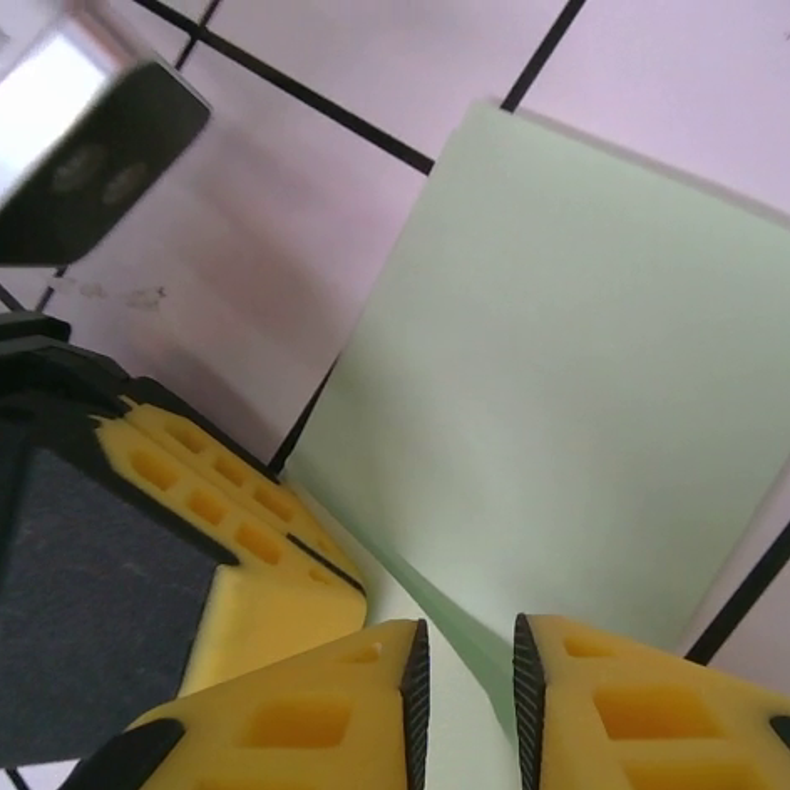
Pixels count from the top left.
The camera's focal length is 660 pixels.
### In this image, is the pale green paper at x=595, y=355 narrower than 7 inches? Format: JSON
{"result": true}

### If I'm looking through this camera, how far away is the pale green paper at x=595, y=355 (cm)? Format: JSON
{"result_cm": 13.8}

